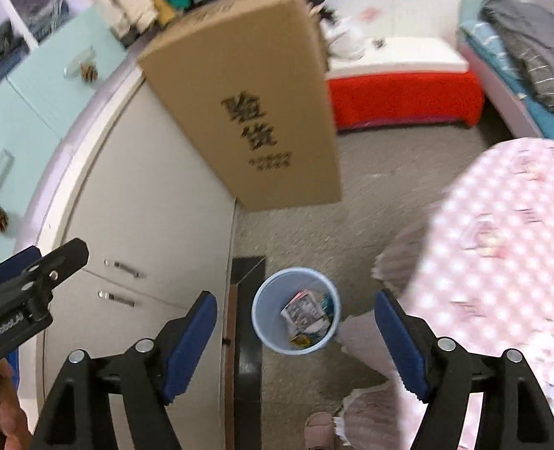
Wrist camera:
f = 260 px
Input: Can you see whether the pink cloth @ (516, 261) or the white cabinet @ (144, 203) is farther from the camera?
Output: white cabinet
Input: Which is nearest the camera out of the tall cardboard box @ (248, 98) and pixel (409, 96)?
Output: tall cardboard box @ (248, 98)
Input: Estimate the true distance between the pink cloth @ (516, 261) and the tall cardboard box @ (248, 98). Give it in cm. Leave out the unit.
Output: 67
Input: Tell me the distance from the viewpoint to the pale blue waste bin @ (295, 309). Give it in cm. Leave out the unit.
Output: 84
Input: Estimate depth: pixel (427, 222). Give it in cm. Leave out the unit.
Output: 24
